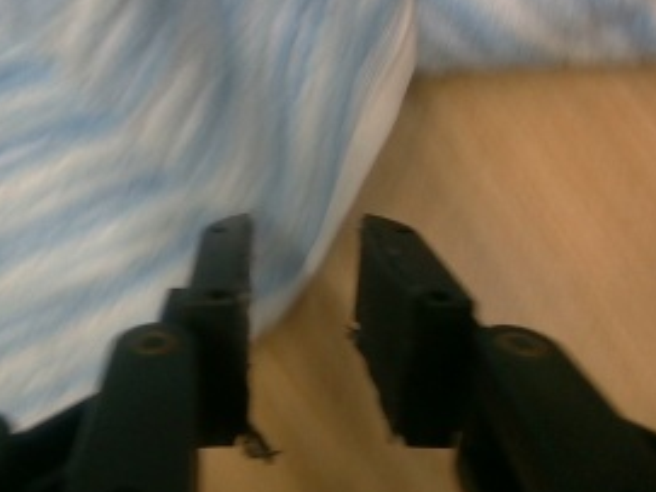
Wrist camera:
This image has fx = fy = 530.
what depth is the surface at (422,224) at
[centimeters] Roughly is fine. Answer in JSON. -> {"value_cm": 14}
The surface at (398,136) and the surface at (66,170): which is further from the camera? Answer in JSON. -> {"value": "surface at (398,136)"}
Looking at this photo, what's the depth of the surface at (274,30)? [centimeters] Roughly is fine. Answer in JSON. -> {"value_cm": 10}
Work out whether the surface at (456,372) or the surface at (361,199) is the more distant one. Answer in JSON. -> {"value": "surface at (361,199)"}
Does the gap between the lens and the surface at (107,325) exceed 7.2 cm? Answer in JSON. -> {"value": true}
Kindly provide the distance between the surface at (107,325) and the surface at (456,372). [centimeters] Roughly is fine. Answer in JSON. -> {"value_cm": 7}
